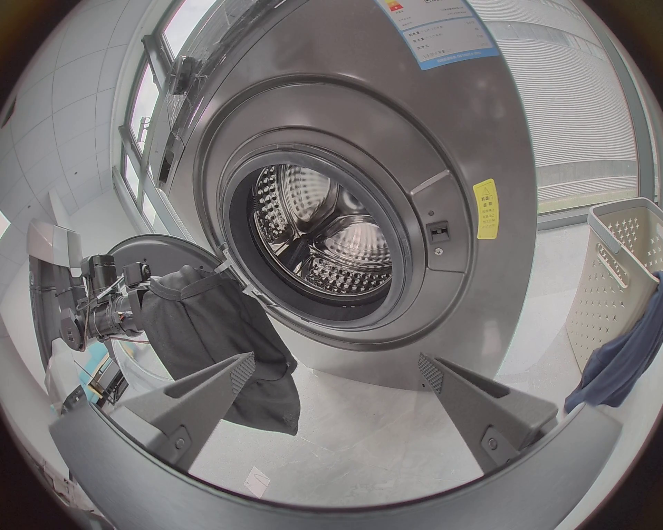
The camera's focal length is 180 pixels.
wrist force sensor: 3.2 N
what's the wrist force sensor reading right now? 3.2 N
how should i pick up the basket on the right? grip it by the rim or handle
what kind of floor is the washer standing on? a pale, smooth floor
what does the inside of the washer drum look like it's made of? it looks like shiny metal with lots of small holes in it.
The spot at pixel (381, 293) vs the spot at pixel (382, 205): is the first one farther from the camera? Yes.
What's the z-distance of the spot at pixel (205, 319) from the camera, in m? ~0.180 m.
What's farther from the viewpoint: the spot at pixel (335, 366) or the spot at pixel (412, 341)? The spot at pixel (335, 366).
